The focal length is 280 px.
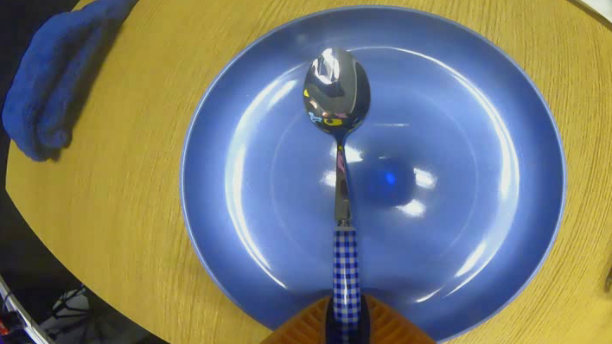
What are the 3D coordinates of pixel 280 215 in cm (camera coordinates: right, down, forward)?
(-1.5, 2.8, 16.1)

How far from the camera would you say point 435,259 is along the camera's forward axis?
0.439 ft

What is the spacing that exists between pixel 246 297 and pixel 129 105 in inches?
8.28

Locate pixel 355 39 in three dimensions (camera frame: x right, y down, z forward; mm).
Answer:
(26, -90, 149)

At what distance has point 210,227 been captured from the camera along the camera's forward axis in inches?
6.18

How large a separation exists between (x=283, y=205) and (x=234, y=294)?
0.07 metres

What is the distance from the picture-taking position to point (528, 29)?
0.13 metres

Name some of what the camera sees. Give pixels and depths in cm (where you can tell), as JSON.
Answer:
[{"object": "wooden tabletop", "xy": [153, 152], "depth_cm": 20.1}, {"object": "spoon", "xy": [337, 93], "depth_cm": 14.2}, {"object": "blue cloth", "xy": [54, 79]}, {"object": "wide blue plate", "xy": [464, 152], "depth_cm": 13.8}]

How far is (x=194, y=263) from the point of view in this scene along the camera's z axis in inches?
7.22

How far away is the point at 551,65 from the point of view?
129 mm

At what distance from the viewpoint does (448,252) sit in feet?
0.43

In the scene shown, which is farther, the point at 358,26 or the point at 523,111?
the point at 358,26

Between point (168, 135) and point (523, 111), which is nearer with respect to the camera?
point (523, 111)

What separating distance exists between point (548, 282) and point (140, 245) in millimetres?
309

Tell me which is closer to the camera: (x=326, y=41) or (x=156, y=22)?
(x=326, y=41)

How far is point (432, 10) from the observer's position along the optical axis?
15.4 cm

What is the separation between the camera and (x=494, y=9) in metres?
0.14

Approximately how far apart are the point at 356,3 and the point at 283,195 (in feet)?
0.53
